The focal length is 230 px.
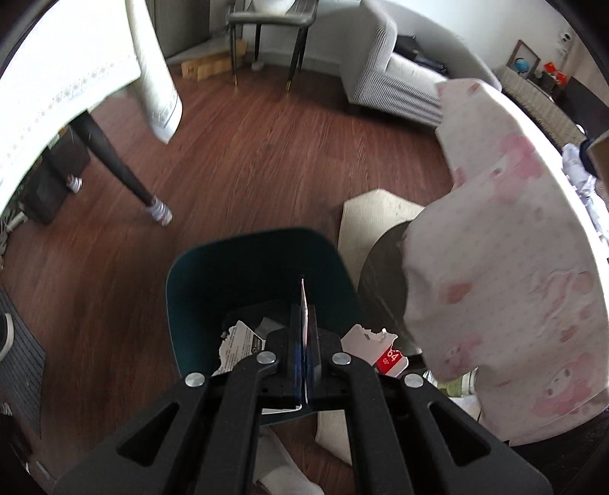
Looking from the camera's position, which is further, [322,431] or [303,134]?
[303,134]

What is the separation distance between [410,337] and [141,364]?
0.606 meters

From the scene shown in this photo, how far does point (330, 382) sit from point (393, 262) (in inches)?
17.98

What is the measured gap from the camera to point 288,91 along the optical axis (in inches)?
40.01

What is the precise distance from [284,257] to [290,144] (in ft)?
1.961

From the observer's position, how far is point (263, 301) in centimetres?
51.3

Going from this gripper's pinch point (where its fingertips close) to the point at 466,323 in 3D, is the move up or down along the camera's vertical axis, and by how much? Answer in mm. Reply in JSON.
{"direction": "down", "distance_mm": 28}

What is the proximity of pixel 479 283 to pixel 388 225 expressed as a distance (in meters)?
0.557

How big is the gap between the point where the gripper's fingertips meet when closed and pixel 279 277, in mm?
296

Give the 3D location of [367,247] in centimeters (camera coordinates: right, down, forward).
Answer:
(17.8, -1.3, 62.7)

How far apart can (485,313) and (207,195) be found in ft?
2.284

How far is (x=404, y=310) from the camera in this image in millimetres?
442

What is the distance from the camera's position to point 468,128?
154mm

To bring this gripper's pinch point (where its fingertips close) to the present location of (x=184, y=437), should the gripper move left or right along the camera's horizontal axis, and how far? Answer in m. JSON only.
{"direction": "left", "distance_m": 0.030}

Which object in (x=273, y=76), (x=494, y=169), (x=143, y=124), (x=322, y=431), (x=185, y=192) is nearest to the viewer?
(x=494, y=169)

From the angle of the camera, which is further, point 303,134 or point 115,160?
point 303,134

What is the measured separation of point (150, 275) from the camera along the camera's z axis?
510mm

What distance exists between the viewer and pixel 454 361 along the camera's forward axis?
0.174m

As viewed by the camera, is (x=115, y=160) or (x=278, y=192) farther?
(x=278, y=192)

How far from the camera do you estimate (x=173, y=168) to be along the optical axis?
0.677 m

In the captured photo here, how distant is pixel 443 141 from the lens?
18.9 cm

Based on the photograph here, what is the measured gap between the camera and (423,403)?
52 mm

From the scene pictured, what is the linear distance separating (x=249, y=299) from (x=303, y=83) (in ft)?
4.072

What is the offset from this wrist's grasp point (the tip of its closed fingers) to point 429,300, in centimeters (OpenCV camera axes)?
(11.6, 0.9, 5.7)

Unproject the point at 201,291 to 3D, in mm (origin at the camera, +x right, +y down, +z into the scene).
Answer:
(-158, 61, 340)

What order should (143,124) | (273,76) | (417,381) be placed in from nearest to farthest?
(417,381)
(143,124)
(273,76)

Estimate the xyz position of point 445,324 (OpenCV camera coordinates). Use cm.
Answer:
(13.7, 6.9, 18.6)
